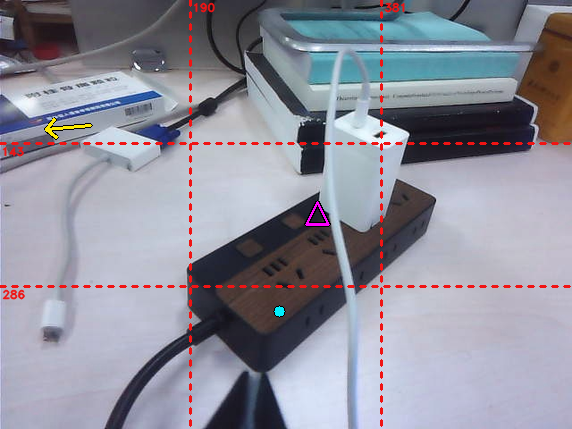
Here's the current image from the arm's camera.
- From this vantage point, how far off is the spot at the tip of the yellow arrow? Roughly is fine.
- The camera is 0.39 m from the spot at the tip of the yellow arrow.
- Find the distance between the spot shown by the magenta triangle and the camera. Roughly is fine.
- Its depth is about 0.29 m.
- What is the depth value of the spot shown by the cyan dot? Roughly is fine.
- Looks like 0.22 m.
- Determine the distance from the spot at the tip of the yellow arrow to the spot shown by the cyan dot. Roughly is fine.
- Best guess: 0.31 m.
